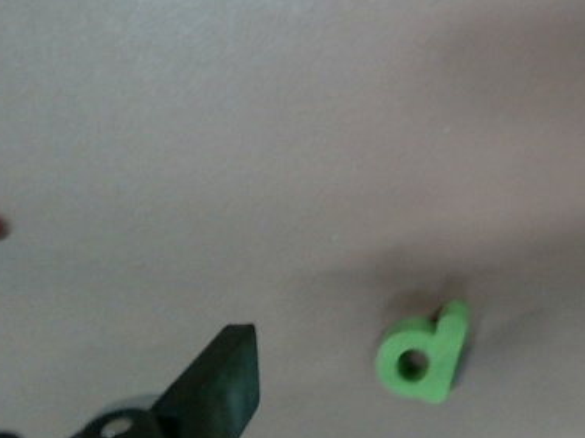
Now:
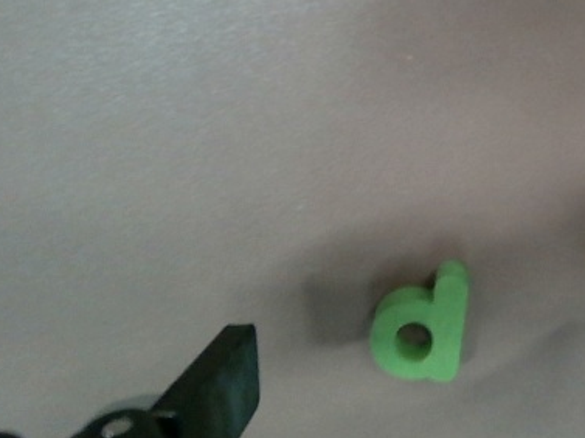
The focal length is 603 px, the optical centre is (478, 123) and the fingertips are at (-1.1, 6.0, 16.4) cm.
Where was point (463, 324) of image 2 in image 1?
[457, 357]
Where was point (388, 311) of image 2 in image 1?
[396, 336]
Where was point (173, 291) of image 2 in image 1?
[215, 289]
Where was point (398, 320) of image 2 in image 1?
[402, 345]
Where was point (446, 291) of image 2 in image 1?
[447, 327]
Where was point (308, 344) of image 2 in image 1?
[323, 353]
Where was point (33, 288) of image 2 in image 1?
[97, 269]
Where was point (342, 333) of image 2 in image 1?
[353, 347]
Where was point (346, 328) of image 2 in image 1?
[358, 343]
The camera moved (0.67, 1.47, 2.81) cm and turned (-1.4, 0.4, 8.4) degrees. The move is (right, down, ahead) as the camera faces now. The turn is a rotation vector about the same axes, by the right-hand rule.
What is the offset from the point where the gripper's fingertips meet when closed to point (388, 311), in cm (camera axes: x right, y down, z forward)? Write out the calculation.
In image 1: (396, 336)
Lens distortion: small
With the camera's turn undone = (396, 336) rotated by (1.4, -0.4, -8.4) degrees = (423, 330)
Parallax in x = 423 − 388 = 35 px
Pixels from centre = 423 − 478 = -55 px
Depth = (focal length × move right − pixels from centre × move ahead) / parallax = (603 × 0.67 − (-55) × 2.81) / 35 = (404.01 − (-154.55)) / 35 = 558.56 / 35 = 16.0 cm
Right of the camera = (x − centre x) × depth / focal length = (388 − 478) × 16.0 / 603 = -2.4 cm
Down from the camera = (y − centre y) × depth / focal length = (311 − 123) × 16.0 / 603 = 5.0 cm
From the fingertips = (right, down, depth) − fingertips = (-2.4, 5.0, 16.0) − (-1.1, 6.0, 16.4) = (-1.3, -1.0, -0.4) cm
Between the fingers? maybe
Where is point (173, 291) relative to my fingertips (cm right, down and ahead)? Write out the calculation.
In image 1: (215, 289)
Lens distortion: small
With the camera's turn undone = (215, 289) rotated by (1.4, -0.4, -8.4) degrees = (238, 310)
Parallax in x = 238 − 173 = 65 px
Pixels from centre = 238 − 478 = -240 px
Depth = (focal length × move right − pixels from centre × move ahead) / parallax = (603 × 0.67 − (-240) × 2.81) / 65 = (404.01 − (-674.4)) / 65 = 1078.41 / 65 = 16.6 cm
Right of the camera = (x − centre x) × depth / focal length = (173 − 478) × 16.6 / 603 = -8.4 cm
Down from the camera = (y − centre y) × depth / focal length = (291 − 123) × 16.6 / 603 = 4.6 cm
From the fingertips = (right, down, depth) − fingertips = (-8.4, 4.6, 16.6) − (-1.1, 6.0, 16.4) = (-7.3, -1.4, 0.2) cm
Between the fingers? no
